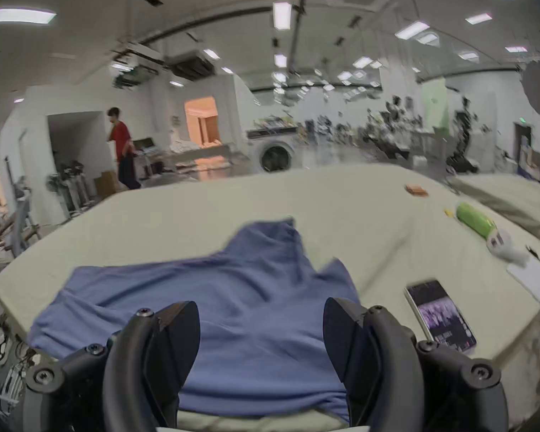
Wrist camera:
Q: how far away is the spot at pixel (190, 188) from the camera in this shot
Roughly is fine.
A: 42 inches.
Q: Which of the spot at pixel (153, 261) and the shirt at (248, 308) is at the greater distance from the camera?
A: The spot at pixel (153, 261).
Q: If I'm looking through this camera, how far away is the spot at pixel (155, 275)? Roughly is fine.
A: 15 inches.
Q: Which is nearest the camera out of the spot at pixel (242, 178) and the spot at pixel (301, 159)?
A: The spot at pixel (242, 178).
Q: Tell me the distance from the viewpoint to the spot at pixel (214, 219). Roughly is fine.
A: 25 inches.
